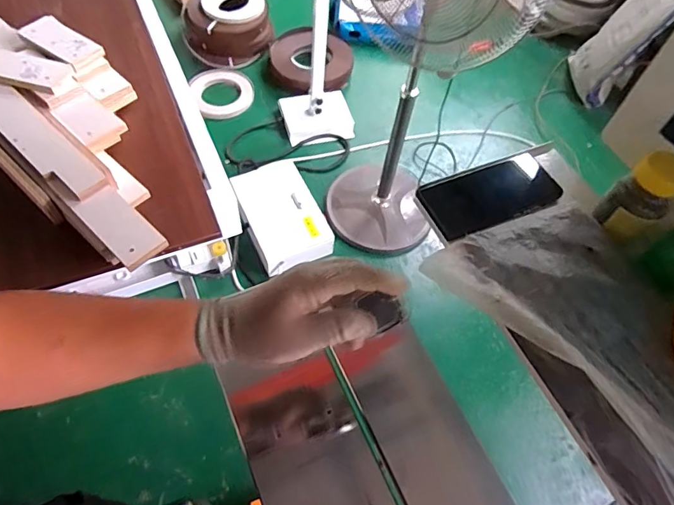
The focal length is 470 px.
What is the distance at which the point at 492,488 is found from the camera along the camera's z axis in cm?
53.2

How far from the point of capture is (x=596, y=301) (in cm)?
46.7

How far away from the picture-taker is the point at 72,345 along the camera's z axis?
0.366 metres

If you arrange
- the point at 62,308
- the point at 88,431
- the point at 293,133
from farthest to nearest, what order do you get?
the point at 293,133 > the point at 88,431 > the point at 62,308

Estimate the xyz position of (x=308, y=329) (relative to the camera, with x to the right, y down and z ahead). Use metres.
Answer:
(-0.023, 0.061, 0.369)

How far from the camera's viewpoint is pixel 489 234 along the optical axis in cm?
50.5

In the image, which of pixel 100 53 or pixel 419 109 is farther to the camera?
pixel 419 109

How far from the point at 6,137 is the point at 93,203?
0.218 meters

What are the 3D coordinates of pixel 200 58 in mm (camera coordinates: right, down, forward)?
(-616, -876, 2091)

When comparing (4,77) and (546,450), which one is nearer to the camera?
(4,77)

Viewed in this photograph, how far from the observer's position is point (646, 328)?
44.1cm

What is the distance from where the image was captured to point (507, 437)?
1489 millimetres

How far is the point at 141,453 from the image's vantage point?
1358mm

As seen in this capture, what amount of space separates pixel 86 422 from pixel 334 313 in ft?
4.409

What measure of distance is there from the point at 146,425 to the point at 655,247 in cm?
139.2

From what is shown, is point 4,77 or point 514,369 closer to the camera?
point 4,77

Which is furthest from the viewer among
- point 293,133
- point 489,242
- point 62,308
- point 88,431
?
point 293,133

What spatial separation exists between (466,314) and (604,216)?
1186 millimetres

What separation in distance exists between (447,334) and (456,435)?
1105mm

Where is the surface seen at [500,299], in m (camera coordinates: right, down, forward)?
(0.150, 0.043, 0.428)

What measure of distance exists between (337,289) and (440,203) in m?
0.809

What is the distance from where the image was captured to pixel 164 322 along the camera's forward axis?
38.4 cm

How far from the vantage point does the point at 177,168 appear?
39.01 inches
